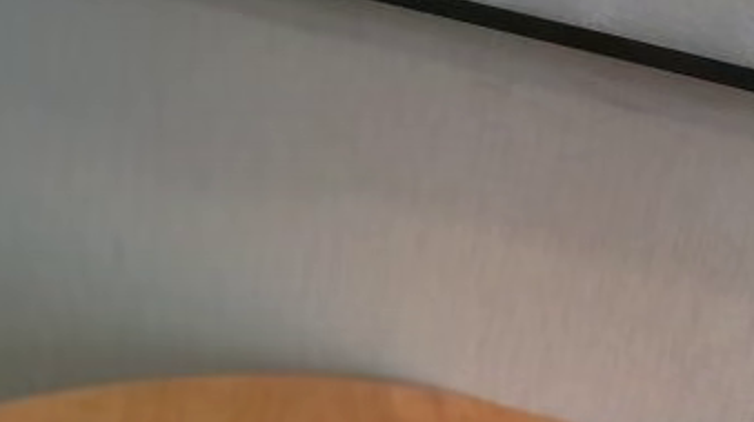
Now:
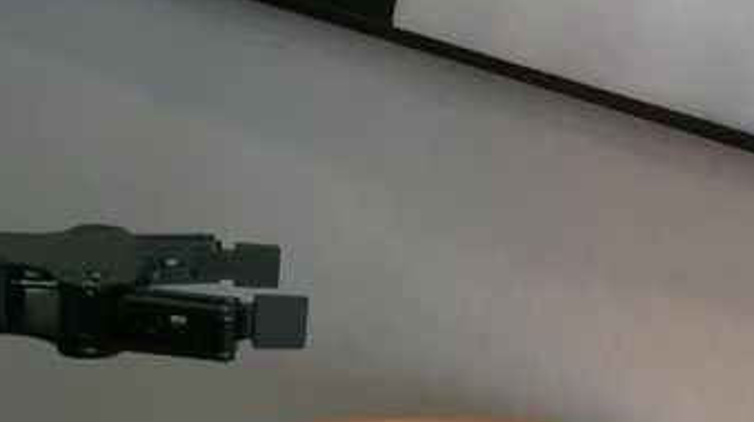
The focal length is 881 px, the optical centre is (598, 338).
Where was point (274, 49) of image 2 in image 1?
out of view
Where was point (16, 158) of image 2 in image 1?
out of view
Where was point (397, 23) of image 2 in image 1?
out of view
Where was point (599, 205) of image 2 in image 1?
[259, 95]
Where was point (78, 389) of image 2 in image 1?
out of view
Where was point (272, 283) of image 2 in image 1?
out of view
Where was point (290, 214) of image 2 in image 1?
out of view
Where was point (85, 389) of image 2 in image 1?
out of view
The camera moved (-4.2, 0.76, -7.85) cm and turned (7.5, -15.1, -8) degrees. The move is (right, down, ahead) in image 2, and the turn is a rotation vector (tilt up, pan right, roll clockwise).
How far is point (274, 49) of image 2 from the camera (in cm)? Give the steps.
In image 1: out of view, so can't triangulate
Depth by eye ≈ 77.2 cm
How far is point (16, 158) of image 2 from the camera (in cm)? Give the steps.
In image 1: out of view, so can't triangulate
Depth by eye ≈ 98.6 cm
